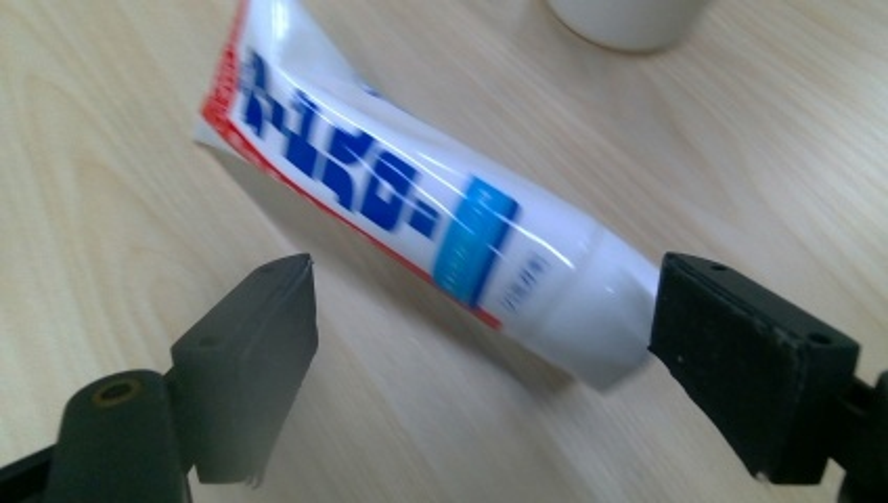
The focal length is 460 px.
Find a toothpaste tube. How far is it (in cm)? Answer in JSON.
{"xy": [528, 263], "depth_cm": 10.6}
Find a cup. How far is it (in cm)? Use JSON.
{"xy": [627, 26], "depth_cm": 16.9}
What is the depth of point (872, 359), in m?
0.146
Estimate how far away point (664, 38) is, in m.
0.173
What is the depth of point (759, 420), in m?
0.068
